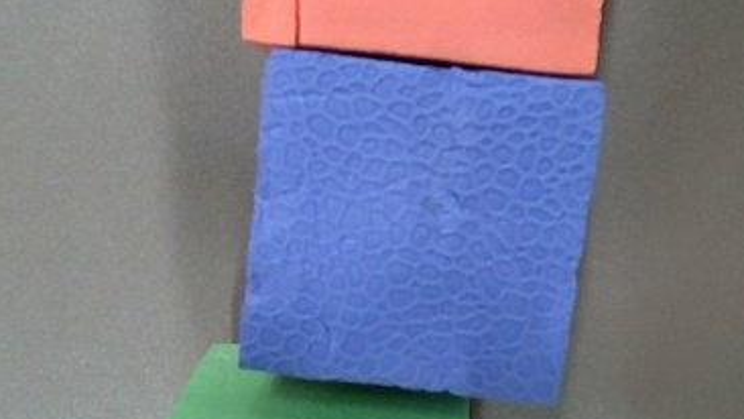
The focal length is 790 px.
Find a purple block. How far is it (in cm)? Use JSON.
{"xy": [421, 212], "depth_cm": 13.7}
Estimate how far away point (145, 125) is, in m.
0.19
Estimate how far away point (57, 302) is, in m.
0.20
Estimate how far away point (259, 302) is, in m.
0.14
